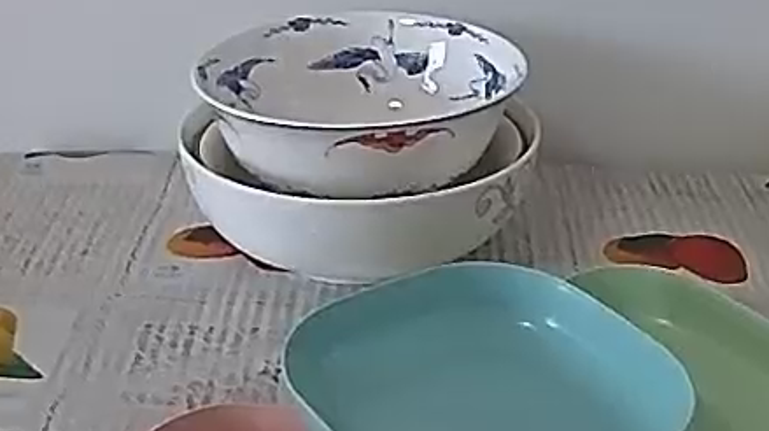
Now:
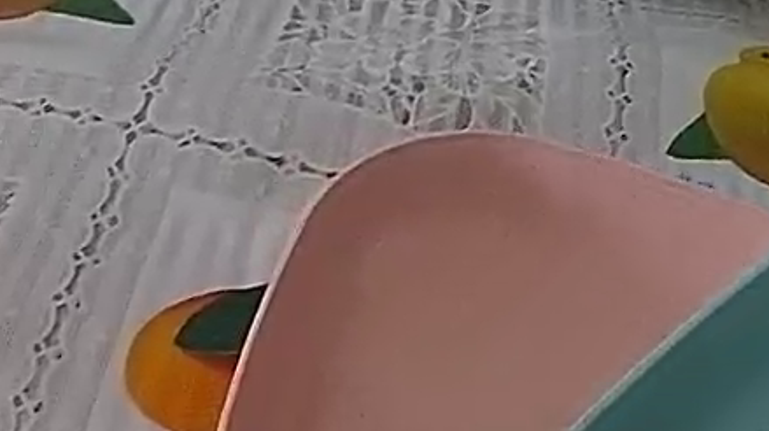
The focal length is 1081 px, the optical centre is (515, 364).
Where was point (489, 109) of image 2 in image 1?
[250, 392]
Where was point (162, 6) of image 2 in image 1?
[58, 364]
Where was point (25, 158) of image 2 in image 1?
out of view
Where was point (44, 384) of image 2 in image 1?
out of view
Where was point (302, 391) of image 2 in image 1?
out of view
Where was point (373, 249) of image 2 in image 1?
out of view
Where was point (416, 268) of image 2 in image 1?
out of view
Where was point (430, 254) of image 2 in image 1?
out of view
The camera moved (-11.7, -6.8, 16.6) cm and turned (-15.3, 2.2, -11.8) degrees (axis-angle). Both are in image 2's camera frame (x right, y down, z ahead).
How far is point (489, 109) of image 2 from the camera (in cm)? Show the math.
Same point in image 1: (250, 392)
Lens distortion: small
With the camera's turn undone = (250, 392) rotated by (15.3, -2.2, 11.8) degrees = (226, 36)
Shift in x = 226 − 489 = -263 px
Pixels from centre = 226 − 515 = -289 px
Depth = (focal length × move right − pixels from centre × move ahead) ÷ shift = (1081 × (-11.7) − (-289) × 16.6) ÷ (-263) = (-12647.7 − (-4797.4)) ÷ (-263) = -7850.3 ÷ (-263) = 29.8 cm
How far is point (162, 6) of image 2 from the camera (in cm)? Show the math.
Same point in image 1: (58, 364)
Lens distortion: too large to triangulate
Depth ≈ 29.0 cm
